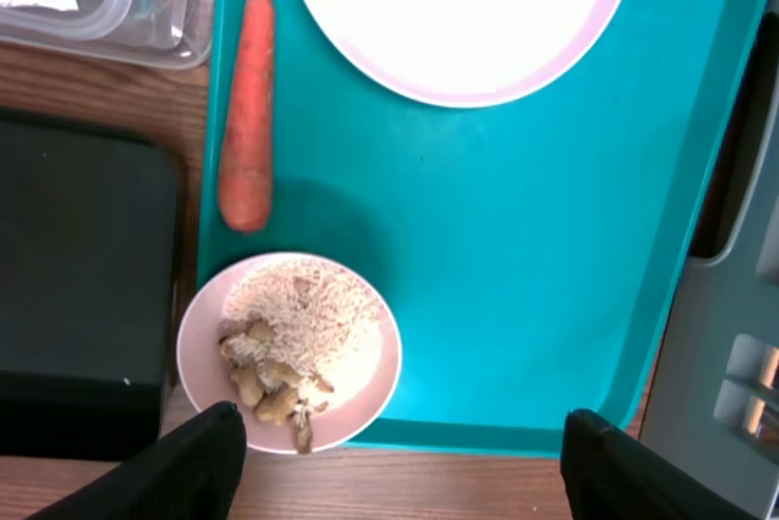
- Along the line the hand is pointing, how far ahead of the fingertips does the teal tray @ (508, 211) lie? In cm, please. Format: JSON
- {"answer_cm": 21.0}
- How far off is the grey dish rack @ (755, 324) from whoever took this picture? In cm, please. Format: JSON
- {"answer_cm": 27.1}
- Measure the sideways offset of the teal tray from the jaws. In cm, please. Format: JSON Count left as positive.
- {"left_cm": -6.6}
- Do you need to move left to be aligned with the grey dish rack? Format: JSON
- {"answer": false}
